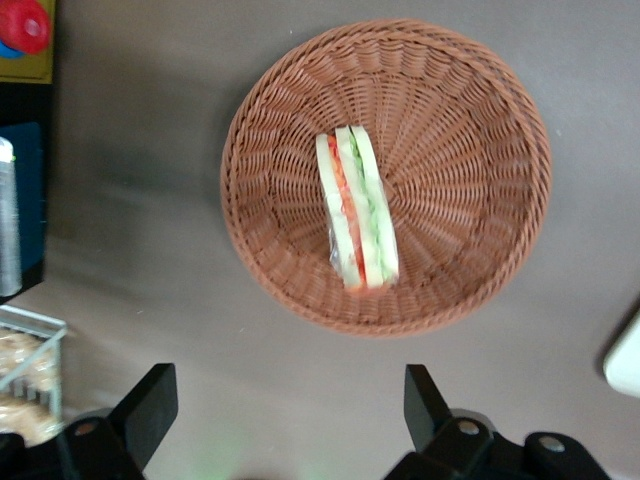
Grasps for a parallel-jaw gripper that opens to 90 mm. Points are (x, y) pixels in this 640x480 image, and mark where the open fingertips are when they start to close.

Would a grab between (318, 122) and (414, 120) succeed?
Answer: No

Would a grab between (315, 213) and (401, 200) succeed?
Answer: Yes

